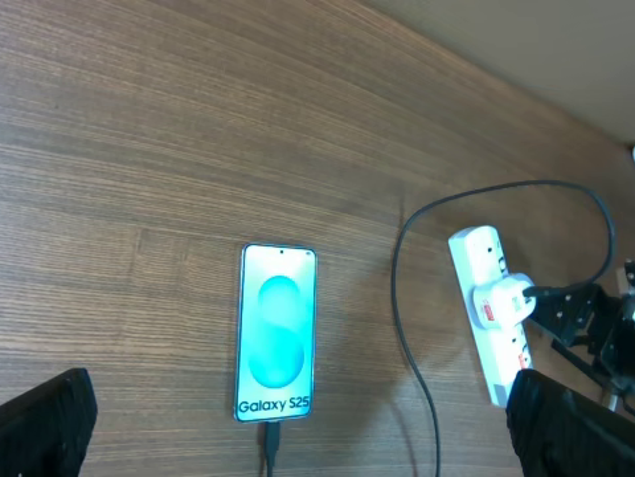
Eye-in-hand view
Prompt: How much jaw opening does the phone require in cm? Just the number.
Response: 6.8

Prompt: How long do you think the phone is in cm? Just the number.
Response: 14.5

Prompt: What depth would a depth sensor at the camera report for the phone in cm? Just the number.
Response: 36.2

